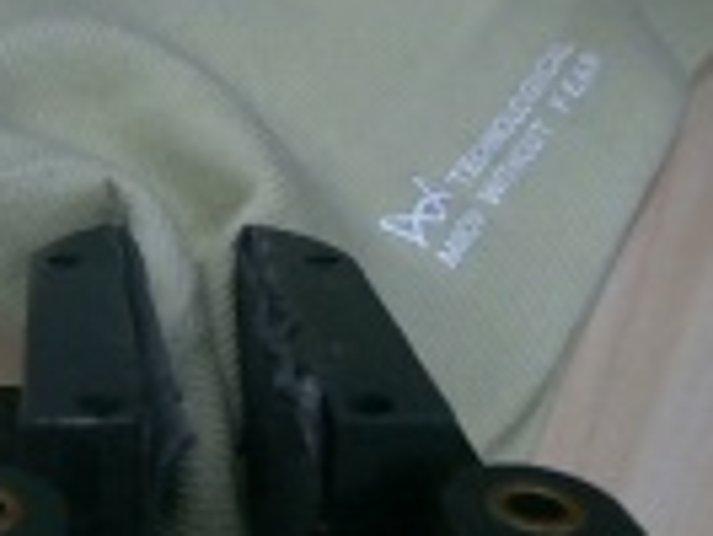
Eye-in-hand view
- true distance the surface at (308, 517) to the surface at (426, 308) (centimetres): 6
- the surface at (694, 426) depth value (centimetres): 15
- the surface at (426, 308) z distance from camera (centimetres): 13
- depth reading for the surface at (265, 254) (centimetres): 10
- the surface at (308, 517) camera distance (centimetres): 8
